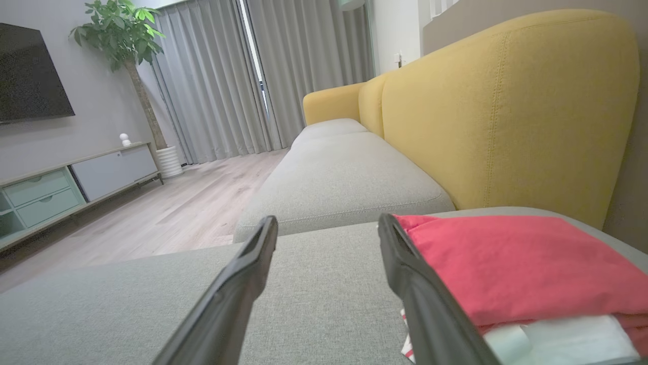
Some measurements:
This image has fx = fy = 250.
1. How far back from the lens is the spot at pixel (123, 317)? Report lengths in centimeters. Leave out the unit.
29.7
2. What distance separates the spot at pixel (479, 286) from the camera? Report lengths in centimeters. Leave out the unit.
18.7
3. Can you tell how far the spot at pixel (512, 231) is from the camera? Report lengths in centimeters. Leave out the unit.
22.4
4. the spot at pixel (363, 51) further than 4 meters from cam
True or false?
false
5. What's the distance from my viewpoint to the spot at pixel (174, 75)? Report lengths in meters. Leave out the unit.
3.378
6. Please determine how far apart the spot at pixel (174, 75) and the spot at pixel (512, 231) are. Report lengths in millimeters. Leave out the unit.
4251
